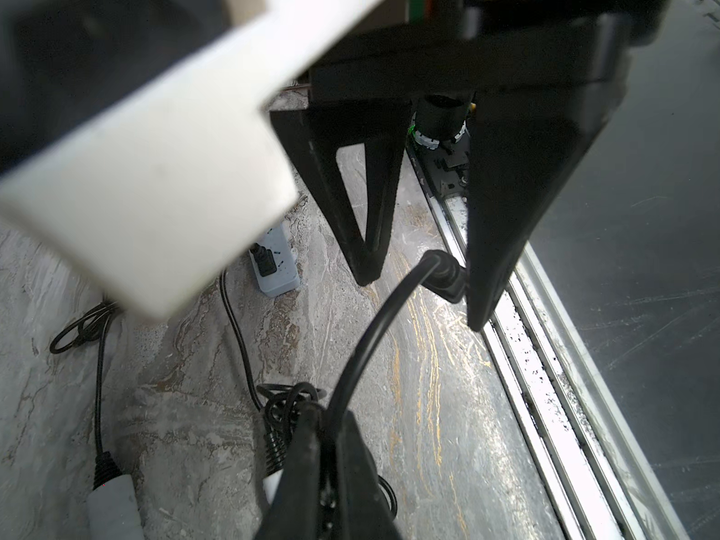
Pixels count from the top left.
Prompt: what depth is point 407,438 at
(in m)
Response: 0.300 meters

Prompt: what depth is point 664,526 at
(in m)
Response: 0.283 meters

Prompt: what depth is point 537,87 at
(in m)
Response: 0.065 meters

Prompt: what depth is point 478,465 at
(in m)
Response: 0.296 meters

Prompt: what depth is point 671,460 at
(in m)
Response: 0.297 meters

Prompt: what depth is point 154,436 at
(in m)
Response: 0.295 meters

Prompt: Point 323,491 is how far from the camera? (in m)
Response: 0.069 meters

Prompt: Estimate the distance that separates point 323,491 and point 478,465. (in m)
Response: 0.279 meters

